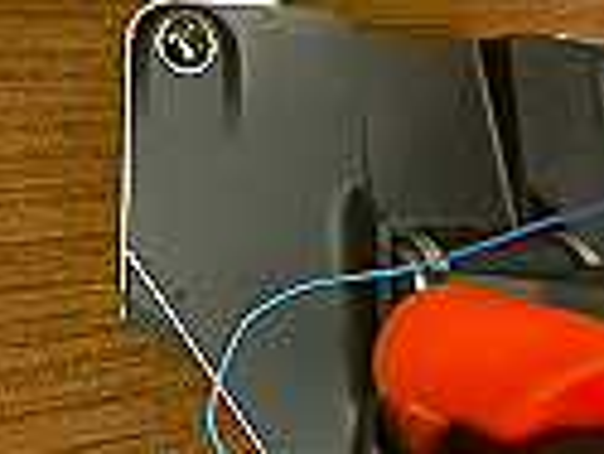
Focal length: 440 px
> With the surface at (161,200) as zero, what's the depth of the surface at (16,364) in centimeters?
20.7 centimetres
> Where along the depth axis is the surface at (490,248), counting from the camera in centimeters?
36.7 centimetres
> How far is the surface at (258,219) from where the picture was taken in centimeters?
41.1 centimetres
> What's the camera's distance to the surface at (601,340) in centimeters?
13.1 centimetres
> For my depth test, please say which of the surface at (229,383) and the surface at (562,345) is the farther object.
the surface at (229,383)
